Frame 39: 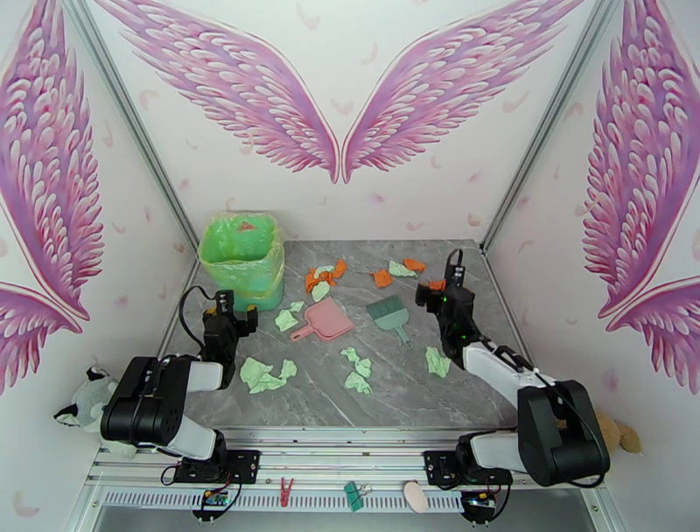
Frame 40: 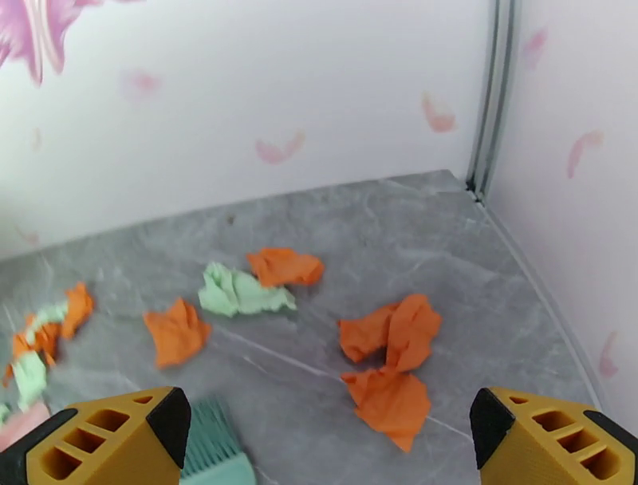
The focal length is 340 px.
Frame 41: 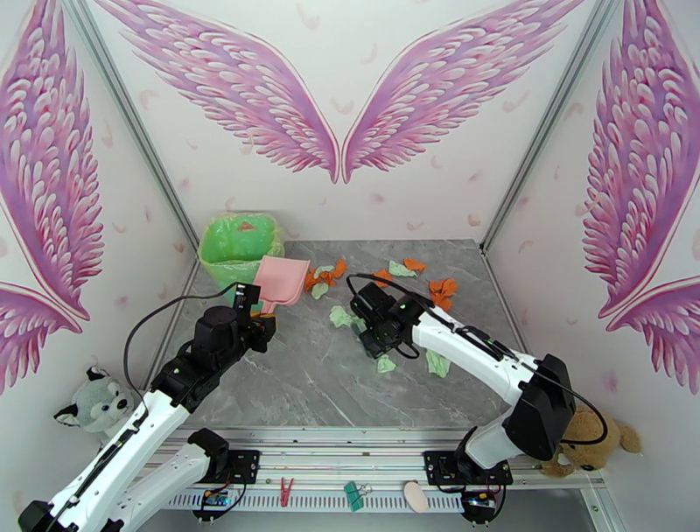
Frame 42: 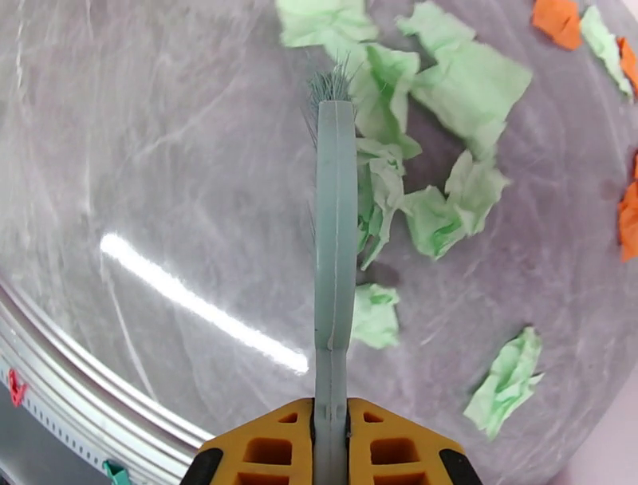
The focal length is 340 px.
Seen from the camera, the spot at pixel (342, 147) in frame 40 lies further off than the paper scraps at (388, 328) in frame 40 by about 15.1 cm.
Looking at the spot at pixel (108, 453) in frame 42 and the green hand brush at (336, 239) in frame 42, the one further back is the spot at pixel (108, 453) in frame 42.
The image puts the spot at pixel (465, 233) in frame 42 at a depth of 21.8 cm.
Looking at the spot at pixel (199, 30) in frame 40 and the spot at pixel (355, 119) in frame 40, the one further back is the spot at pixel (355, 119) in frame 40.
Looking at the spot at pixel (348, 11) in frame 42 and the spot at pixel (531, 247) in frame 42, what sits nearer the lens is the spot at pixel (348, 11) in frame 42.
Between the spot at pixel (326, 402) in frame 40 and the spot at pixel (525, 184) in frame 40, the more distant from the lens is the spot at pixel (525, 184) in frame 40.
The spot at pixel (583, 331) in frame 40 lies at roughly 30.7 cm from the camera.
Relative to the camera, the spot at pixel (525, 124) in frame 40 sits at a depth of 36.8 cm.
